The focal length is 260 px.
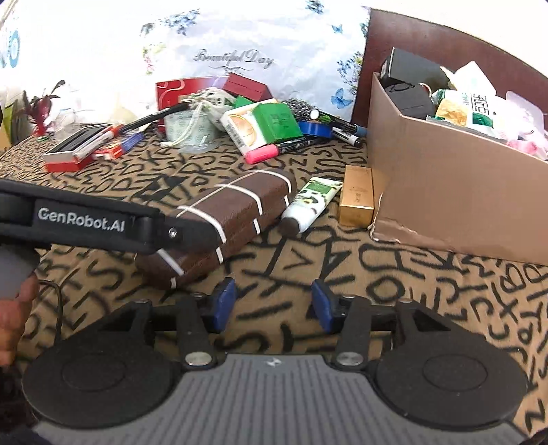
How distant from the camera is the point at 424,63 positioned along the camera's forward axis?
231mm

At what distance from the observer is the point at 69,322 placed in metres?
0.132

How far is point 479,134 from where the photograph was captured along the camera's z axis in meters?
0.138

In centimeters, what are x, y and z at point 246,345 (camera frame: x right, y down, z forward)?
(-1.6, 7.2, 13.8)

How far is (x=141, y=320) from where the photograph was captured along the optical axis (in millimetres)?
73

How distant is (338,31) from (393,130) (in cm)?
29.3

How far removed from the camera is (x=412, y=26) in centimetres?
28.0

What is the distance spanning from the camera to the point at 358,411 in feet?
0.127

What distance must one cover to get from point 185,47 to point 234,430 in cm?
58.0

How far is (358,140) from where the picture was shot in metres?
0.373

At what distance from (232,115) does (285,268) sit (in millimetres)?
235

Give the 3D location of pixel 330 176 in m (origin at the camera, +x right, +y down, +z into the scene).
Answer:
(0.068, -0.056, 0.304)

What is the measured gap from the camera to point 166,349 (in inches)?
4.76

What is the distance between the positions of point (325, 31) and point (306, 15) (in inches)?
1.73

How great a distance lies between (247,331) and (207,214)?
0.261 feet

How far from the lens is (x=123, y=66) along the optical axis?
0.485m

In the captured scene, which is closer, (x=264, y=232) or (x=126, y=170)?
(x=264, y=232)

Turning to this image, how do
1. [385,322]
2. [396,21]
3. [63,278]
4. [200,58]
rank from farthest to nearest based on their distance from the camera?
[200,58] > [396,21] > [63,278] > [385,322]

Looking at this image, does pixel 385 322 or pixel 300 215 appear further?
pixel 300 215

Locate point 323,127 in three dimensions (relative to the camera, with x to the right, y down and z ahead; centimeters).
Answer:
(7.4, -14.2, 36.0)

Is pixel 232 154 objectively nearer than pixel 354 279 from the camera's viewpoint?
No

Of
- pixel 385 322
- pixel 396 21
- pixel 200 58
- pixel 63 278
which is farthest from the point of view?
pixel 200 58

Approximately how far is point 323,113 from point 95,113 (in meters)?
0.695
